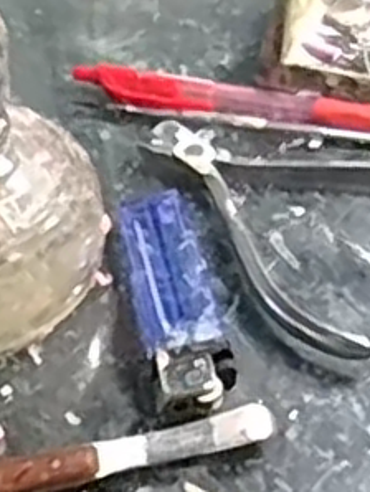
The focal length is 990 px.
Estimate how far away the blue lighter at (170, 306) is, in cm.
31.1
